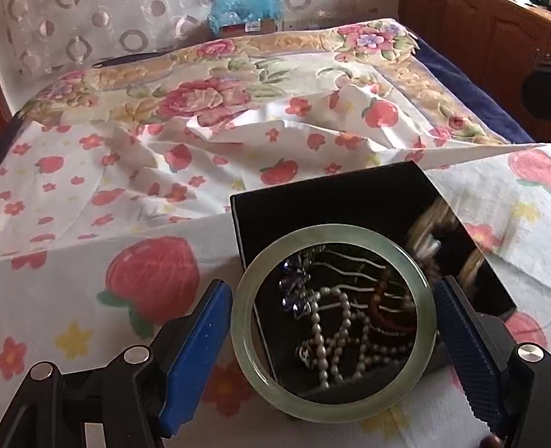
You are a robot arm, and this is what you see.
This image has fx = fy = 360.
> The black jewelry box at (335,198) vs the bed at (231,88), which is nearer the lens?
Of the black jewelry box at (335,198) and the bed at (231,88), nearest the camera position is the black jewelry box.
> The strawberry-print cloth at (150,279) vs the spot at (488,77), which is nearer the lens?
Of the strawberry-print cloth at (150,279) and the spot at (488,77), nearest the camera position is the strawberry-print cloth at (150,279).
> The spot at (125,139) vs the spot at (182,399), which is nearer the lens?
Of the spot at (125,139) and the spot at (182,399), nearest the camera position is the spot at (182,399).
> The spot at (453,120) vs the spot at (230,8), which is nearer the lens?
Of the spot at (453,120) and the spot at (230,8), nearest the camera position is the spot at (453,120).
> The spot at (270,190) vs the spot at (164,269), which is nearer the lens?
Of the spot at (270,190) and the spot at (164,269), nearest the camera position is the spot at (270,190).
